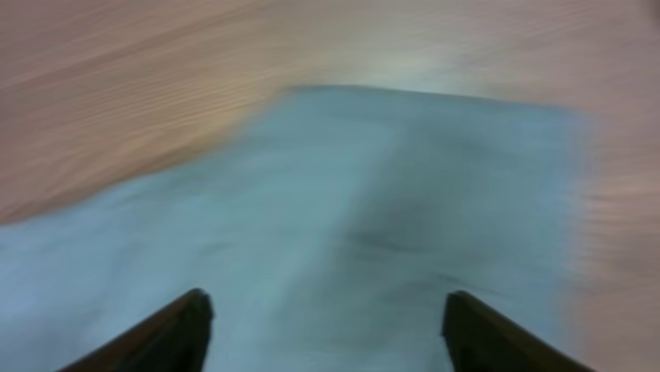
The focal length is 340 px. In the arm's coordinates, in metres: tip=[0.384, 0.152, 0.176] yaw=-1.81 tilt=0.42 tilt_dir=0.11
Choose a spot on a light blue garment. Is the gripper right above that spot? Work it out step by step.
Light blue garment: at (382, 199)
Spot straight below the gripper: (360, 221)
Error right in the picture: about 0.016 m
Error up in the picture: about 0.018 m
Picture right, in the arm's axes = (cos(yaw), sin(yaw)) = (cos(-1.81), sin(-1.81)) = (-0.237, -0.972)
Picture up, in the arm's axes = (-sin(yaw), cos(yaw)) = (0.972, -0.237)
Move = error right * picture right + error up * picture up = 0.016 * (-0.237, -0.972) + 0.018 * (0.972, -0.237) = (0.014, -0.020) m
Target = tip + move = (0.384, 0.152) + (0.014, -0.020) = (0.398, 0.132) m
Length of the move = sqrt(0.014^2 + (-0.020)^2) = 0.024 m
Lined up (within 0.02 m)? 0.024 >= 0.02, so no
